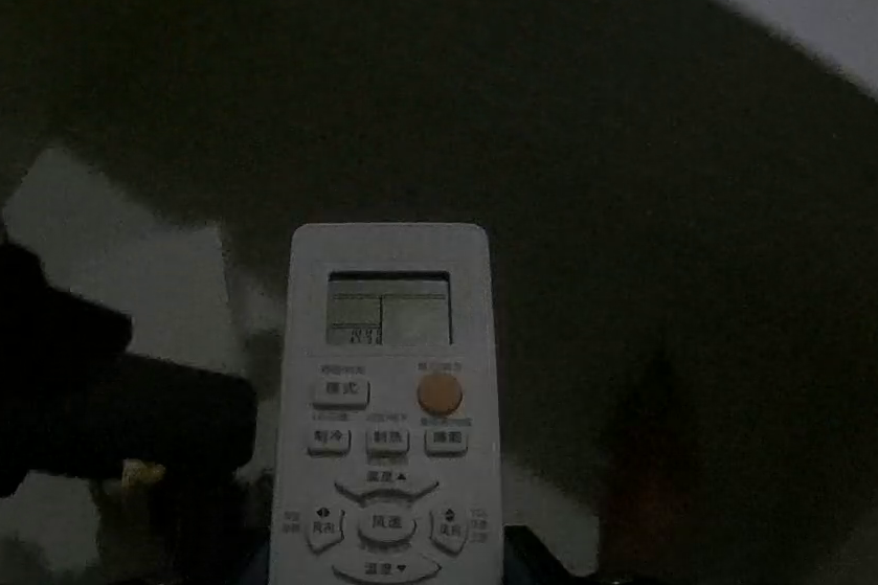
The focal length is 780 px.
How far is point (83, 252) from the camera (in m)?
0.280
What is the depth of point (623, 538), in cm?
23.7
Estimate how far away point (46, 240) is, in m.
0.285
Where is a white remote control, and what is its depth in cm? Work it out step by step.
Position in the image: (386, 494)
Endpoints: (275, 486), (500, 494)
Span in the image = sqrt((500 - 275)^2 + (494 - 486)^2) = 225 px
Real span: about 3.7 cm
Depth = focal length * real span / span in the image = 780 * 3.7 / 225 = 12.8 cm
